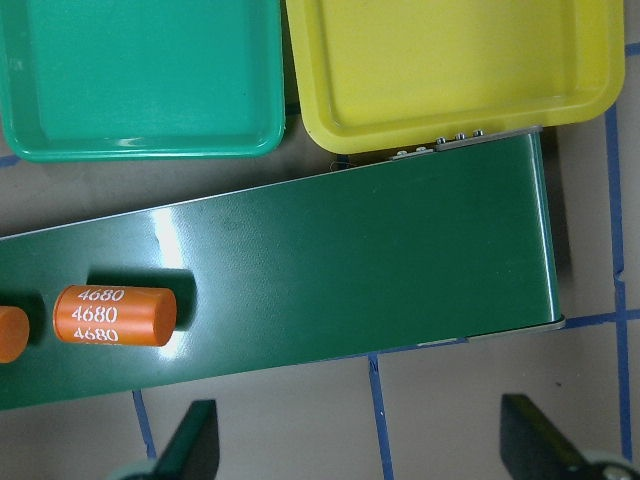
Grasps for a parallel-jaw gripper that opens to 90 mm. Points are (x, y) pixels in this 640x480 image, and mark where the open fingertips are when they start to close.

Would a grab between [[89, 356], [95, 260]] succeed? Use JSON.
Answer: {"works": true}

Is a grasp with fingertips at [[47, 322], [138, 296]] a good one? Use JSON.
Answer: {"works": false, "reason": "finger_hits_object"}

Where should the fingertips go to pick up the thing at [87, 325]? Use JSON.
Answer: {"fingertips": [[121, 271], [123, 349]]}

